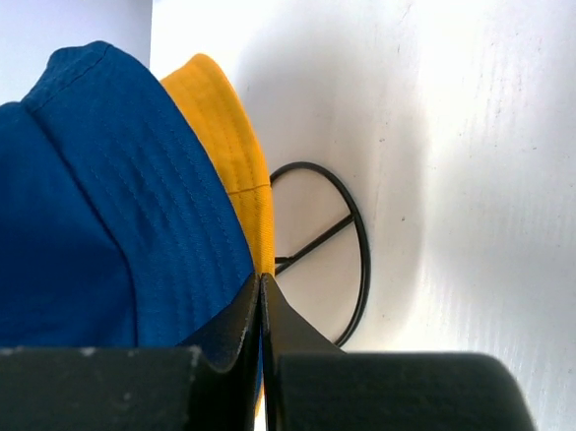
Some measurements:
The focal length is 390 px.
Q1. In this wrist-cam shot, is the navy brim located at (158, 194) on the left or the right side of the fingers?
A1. left

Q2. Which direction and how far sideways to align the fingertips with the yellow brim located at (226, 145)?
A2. 1.4 cm left

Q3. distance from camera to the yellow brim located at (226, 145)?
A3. 16.3 cm

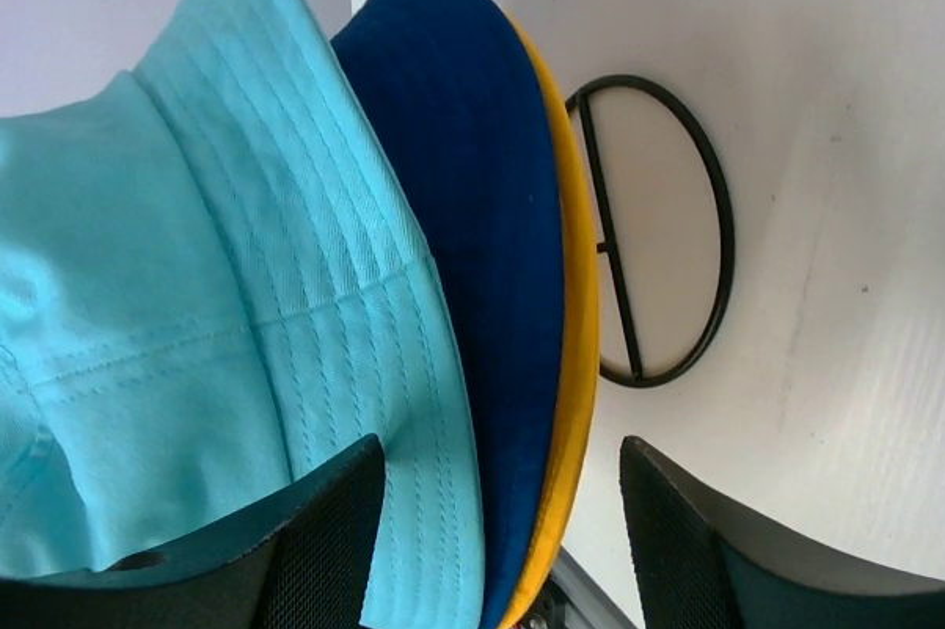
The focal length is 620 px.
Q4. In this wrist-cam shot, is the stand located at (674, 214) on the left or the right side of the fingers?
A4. right

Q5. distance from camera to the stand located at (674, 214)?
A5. 26.1 cm

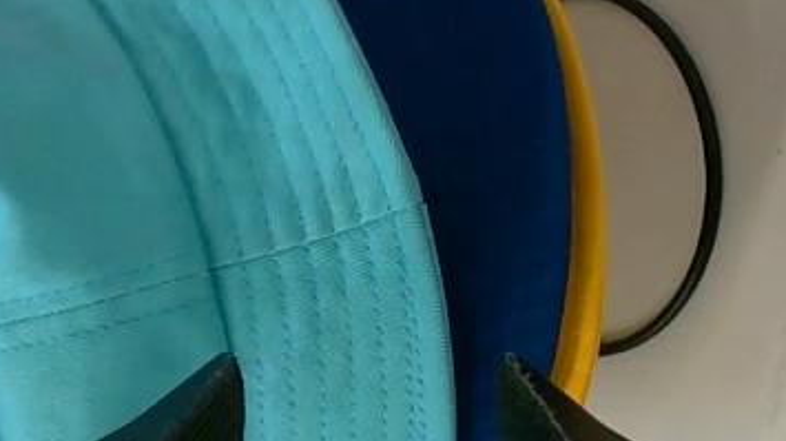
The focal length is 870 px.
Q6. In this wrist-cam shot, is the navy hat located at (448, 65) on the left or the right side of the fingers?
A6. right

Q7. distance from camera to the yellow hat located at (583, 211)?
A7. 18.8 cm

